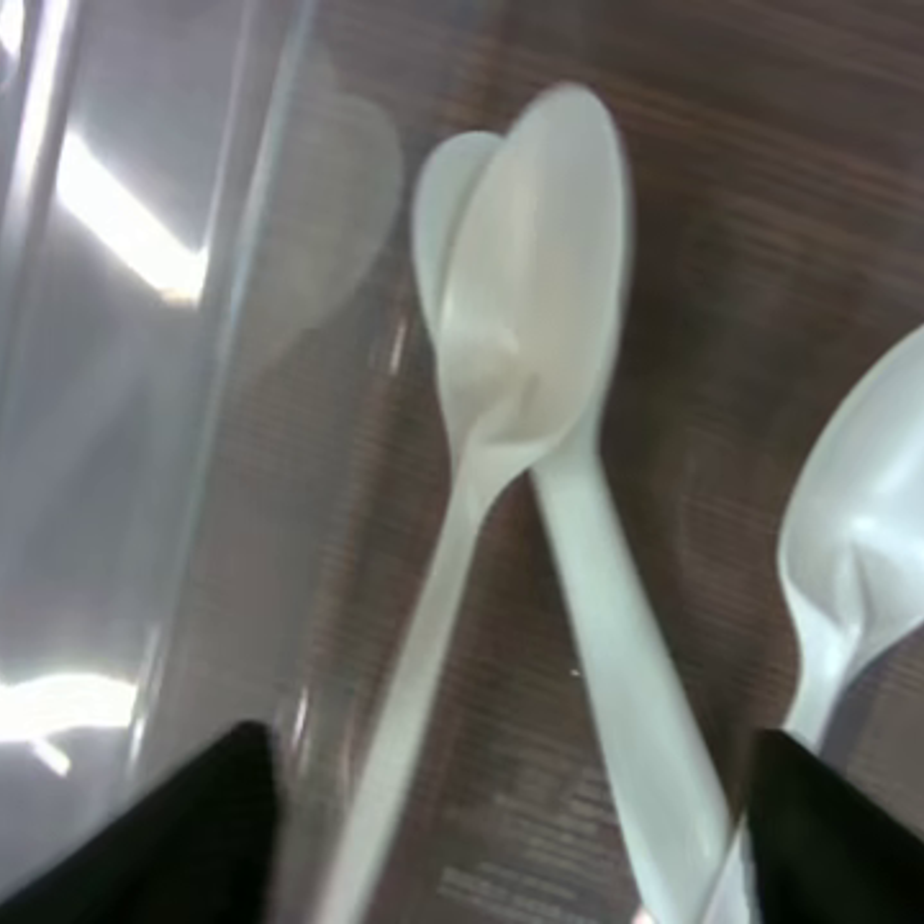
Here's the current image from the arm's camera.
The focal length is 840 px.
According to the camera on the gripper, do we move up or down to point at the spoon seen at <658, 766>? Down
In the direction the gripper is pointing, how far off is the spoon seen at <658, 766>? Around 5.1 cm
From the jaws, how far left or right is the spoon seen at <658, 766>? Right 2.8 cm
